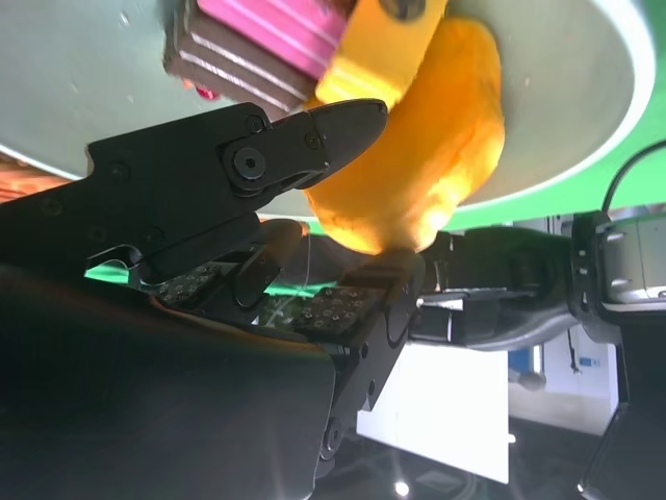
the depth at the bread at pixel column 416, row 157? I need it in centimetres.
14.5
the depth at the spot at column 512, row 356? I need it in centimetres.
280.6
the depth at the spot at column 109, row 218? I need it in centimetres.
6.7
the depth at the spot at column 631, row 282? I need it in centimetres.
19.9
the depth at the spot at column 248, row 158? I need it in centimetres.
8.1
